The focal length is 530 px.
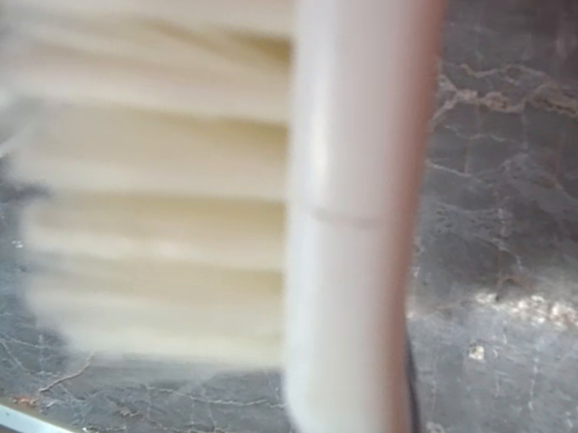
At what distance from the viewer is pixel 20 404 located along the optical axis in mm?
215

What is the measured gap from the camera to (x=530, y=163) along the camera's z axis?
0.128 metres

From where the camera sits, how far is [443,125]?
0.134m

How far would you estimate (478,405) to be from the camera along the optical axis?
0.151 m

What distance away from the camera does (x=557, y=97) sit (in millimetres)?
122

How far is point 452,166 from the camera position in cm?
13.6

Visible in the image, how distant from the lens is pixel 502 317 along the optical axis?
14.1 centimetres

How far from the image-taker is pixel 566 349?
137 millimetres

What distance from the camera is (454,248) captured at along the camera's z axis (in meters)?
0.141
